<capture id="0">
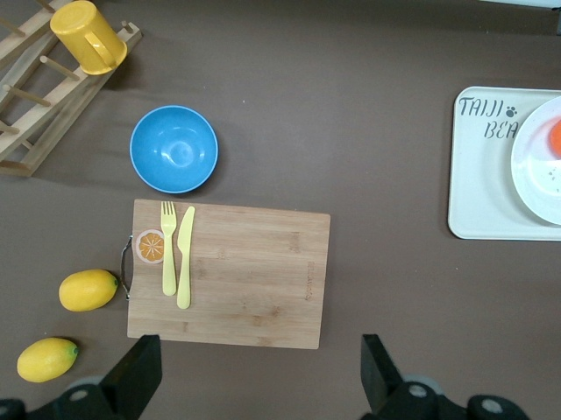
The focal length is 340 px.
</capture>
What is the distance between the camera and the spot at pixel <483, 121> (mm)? 591
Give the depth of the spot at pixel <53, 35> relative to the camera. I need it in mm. 532
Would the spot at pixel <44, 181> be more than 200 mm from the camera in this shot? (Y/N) Y
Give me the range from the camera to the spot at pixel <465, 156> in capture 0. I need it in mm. 593
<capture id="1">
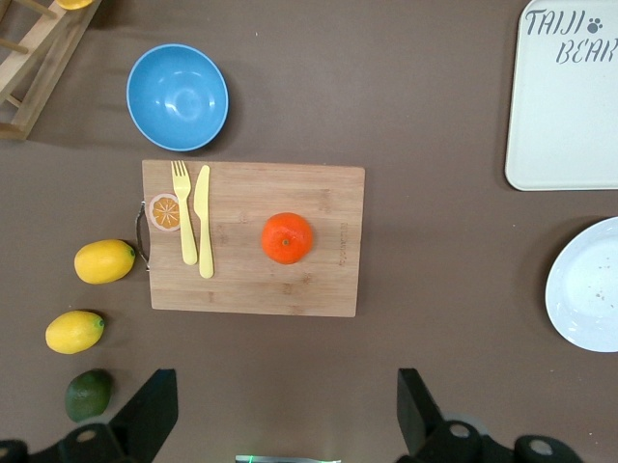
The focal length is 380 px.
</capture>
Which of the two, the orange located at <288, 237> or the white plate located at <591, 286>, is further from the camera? white plate
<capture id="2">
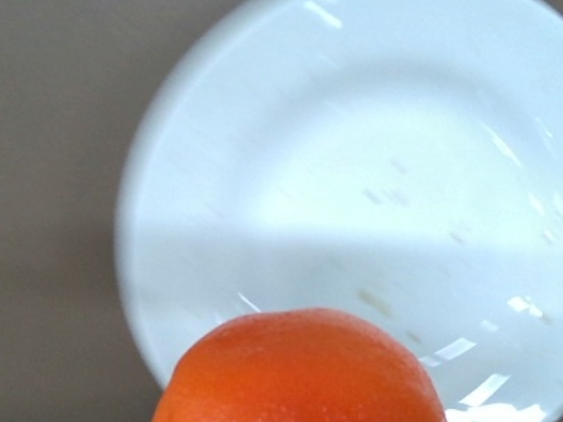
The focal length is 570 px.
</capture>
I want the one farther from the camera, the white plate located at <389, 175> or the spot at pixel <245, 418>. white plate located at <389, 175>
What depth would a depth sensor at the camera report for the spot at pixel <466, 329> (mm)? 271
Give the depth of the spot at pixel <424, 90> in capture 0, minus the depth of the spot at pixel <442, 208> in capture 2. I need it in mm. 327
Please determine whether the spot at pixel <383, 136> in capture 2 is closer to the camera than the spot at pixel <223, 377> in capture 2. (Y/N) N
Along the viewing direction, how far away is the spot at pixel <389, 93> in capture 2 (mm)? 243
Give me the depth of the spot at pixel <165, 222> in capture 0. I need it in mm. 563
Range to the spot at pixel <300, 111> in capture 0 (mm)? 579
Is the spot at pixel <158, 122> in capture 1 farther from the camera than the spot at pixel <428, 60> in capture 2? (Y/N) Y
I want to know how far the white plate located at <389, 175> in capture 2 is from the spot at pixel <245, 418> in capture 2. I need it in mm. 163
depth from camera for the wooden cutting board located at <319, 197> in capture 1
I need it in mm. 561
